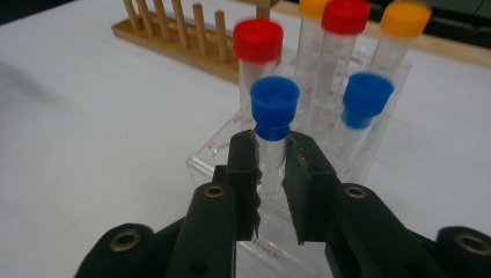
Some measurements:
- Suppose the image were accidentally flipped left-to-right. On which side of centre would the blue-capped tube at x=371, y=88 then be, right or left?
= left
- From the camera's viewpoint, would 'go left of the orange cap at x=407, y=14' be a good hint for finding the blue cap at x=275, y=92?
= yes
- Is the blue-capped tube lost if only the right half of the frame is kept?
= no
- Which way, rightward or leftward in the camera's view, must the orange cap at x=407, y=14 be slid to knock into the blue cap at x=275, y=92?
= leftward
